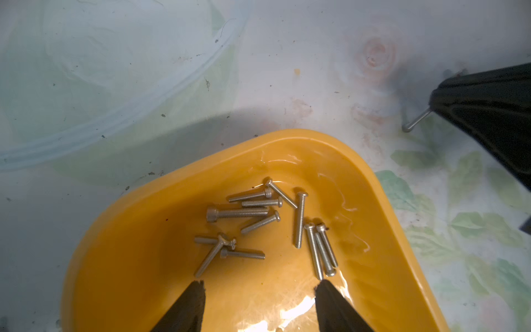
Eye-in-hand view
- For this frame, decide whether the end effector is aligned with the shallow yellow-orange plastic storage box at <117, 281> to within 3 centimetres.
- no
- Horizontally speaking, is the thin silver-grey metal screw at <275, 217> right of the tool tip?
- yes
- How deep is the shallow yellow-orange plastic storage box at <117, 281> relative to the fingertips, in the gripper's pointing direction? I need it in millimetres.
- ~6 millimetres
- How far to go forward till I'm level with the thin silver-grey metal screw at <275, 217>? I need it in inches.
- ~2.3 inches
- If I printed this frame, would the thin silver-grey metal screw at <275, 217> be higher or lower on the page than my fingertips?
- higher
